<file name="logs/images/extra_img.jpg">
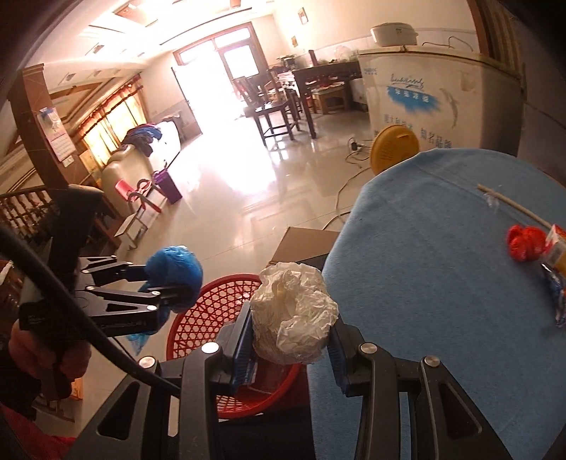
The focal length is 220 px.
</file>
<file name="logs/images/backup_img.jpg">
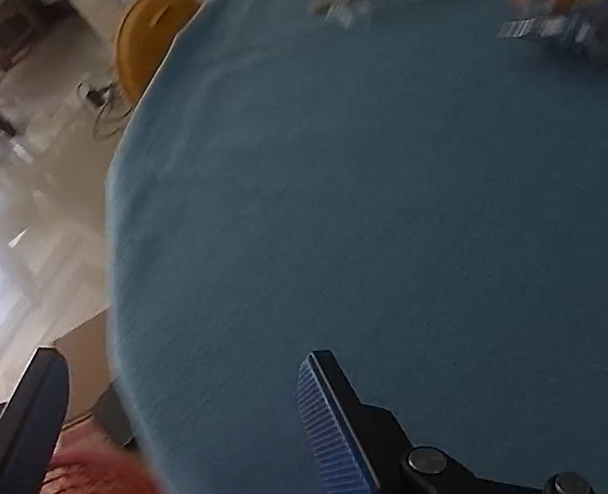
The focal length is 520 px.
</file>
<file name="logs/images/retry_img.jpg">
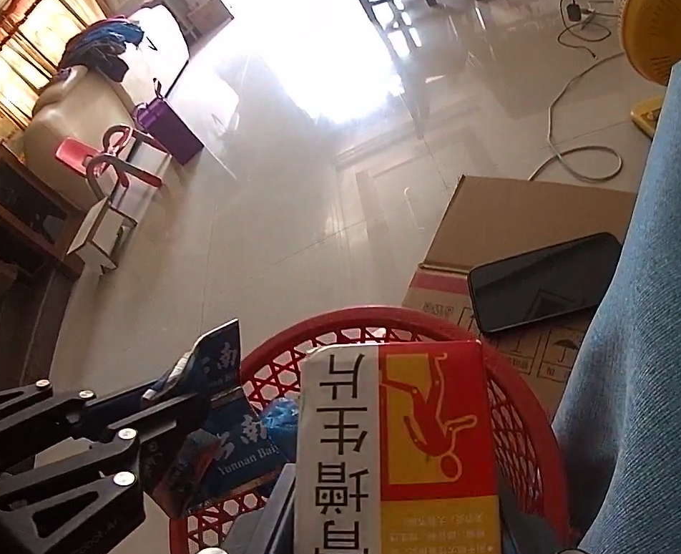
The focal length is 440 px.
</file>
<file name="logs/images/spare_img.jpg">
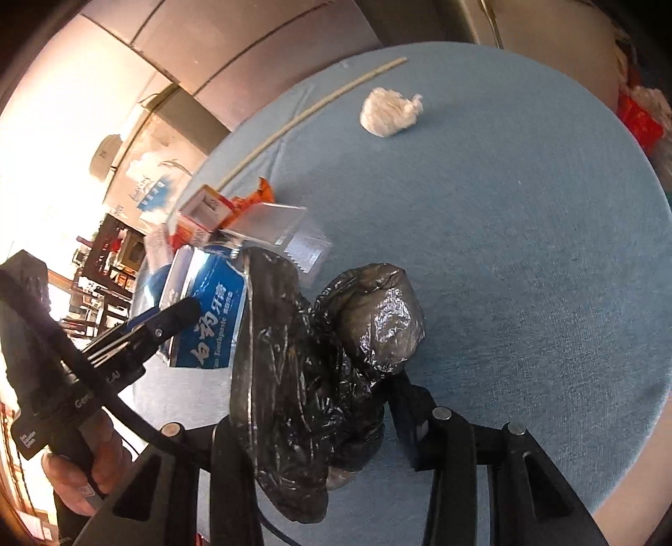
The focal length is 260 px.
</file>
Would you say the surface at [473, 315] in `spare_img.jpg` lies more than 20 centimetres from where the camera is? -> Nope
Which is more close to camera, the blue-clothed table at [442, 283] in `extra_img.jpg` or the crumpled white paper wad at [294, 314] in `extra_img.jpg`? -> The crumpled white paper wad is closer to the camera.
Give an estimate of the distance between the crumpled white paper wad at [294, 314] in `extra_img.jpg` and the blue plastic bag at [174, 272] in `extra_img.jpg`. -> About 15.0 centimetres.
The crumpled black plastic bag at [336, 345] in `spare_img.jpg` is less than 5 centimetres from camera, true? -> Nope
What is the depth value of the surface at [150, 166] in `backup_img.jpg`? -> Estimated at 37.7 centimetres.
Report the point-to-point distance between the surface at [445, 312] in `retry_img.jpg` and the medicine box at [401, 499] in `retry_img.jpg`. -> They're about 29.7 centimetres apart.
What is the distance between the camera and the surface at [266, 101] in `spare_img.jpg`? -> About 58.4 centimetres from the camera.
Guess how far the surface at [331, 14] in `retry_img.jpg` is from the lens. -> Looks like 253.6 centimetres.
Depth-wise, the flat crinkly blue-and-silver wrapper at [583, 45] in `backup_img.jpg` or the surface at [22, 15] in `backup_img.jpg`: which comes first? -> It's the flat crinkly blue-and-silver wrapper at [583, 45] in `backup_img.jpg`.
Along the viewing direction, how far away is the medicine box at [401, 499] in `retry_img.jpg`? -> The depth is 8.1 centimetres.
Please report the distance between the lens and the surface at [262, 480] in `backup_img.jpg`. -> Depth: 21.4 centimetres.
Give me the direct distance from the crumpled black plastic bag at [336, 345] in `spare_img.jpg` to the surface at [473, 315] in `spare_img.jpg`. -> Roughly 8.2 centimetres in a straight line.
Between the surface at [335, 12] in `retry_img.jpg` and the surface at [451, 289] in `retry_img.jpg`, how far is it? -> Estimated: 277.0 centimetres.
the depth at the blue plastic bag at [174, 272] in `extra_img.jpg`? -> The camera is 19.5 centimetres from the blue plastic bag at [174, 272] in `extra_img.jpg`.
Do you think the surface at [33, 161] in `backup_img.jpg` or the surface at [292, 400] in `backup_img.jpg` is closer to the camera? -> The surface at [292, 400] in `backup_img.jpg` sits closer.
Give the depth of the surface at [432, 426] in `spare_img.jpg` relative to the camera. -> Roughly 7.2 centimetres.
